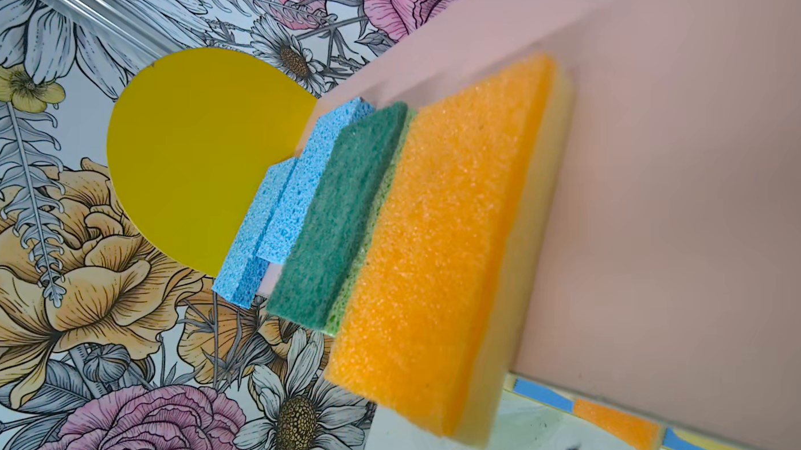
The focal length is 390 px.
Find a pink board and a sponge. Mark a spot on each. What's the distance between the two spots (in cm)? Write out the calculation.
Pink board: pixel (766, 281), depth ≈ 7.8 cm
Sponge: pixel (438, 305), depth ≈ 12.0 cm
Difference in the image plane ≈ 6.7 cm
Depth difference = 12.0 − 7.8 = 4.2 cm
Straight-line distance = √(difference in the image plane² + depth difference²) = √(6.7² + 4.2²) = 7.9 cm
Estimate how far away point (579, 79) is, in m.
0.140
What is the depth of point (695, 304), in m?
0.086
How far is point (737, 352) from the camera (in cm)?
7.7
